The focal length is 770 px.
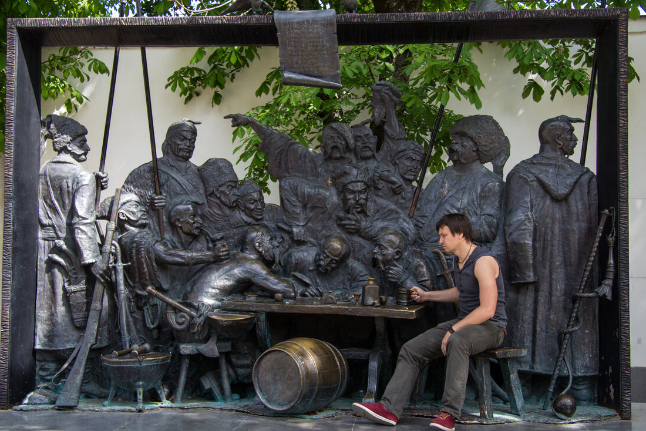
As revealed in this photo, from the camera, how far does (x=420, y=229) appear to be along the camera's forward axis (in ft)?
23.7

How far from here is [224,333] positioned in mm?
6468

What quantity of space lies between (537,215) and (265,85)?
4.41 meters

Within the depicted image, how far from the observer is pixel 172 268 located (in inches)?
281

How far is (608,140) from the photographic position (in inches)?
254

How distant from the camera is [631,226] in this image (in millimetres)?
9189

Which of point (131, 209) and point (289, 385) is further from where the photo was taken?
point (131, 209)

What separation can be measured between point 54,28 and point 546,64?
637 centimetres

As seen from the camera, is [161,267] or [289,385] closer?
[289,385]

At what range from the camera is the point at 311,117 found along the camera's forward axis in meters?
10.1

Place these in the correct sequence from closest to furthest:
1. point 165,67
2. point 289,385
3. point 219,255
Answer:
point 289,385 → point 219,255 → point 165,67

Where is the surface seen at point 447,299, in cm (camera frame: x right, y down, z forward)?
(101, 68, 627)

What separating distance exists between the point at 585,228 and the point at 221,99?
5.34m

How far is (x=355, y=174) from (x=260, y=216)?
0.99 meters

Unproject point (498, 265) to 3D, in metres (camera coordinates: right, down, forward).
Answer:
(1.45, 0.41, 6.38)

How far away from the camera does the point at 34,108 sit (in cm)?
681

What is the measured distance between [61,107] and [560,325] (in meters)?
6.90

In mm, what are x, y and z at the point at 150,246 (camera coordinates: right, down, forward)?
(-1558, 278, 6955)

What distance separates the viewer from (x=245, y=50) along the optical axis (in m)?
9.93

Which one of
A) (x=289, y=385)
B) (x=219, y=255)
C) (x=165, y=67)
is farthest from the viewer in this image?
(x=165, y=67)

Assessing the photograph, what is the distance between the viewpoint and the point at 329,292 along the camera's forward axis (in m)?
6.67

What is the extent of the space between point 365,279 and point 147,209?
2.18m
